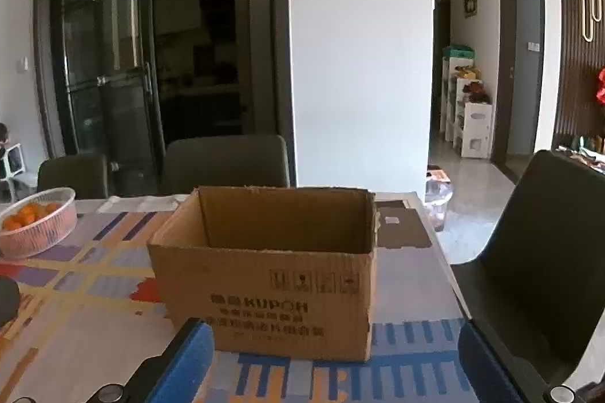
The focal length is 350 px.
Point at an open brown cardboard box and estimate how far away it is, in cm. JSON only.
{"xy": [267, 285], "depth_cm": 32.5}
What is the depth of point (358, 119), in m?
1.474
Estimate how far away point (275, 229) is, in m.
0.461
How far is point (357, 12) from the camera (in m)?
1.263
